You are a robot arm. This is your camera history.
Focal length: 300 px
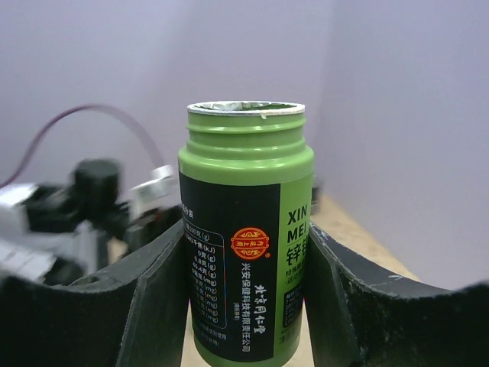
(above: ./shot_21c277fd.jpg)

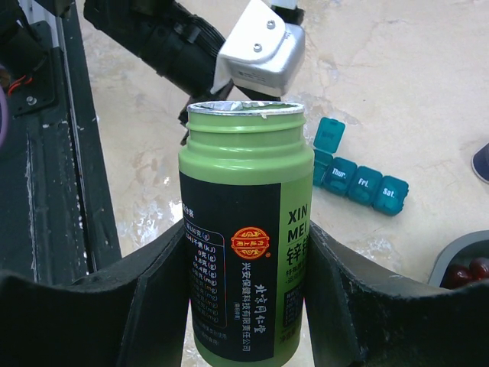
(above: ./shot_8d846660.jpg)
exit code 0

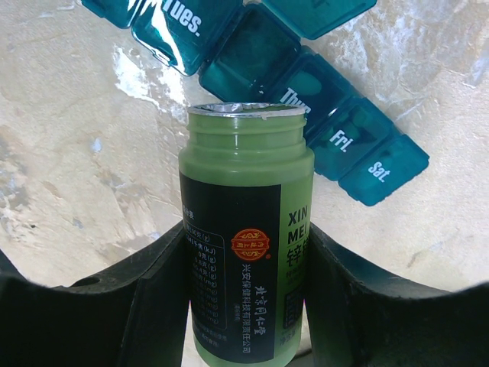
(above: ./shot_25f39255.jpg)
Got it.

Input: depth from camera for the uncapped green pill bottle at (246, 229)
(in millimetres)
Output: Around 96 millimetres.
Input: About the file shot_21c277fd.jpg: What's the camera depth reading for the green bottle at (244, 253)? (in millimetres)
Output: Around 99 millimetres.
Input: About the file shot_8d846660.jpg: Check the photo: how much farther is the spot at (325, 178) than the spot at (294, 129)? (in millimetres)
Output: Around 248 millimetres.
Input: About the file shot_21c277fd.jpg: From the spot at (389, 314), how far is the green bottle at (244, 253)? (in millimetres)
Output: Around 53 millimetres.
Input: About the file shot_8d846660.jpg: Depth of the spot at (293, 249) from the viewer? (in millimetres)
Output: Around 104 millimetres.
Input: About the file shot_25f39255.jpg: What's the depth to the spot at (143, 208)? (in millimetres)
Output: Around 199 millimetres.
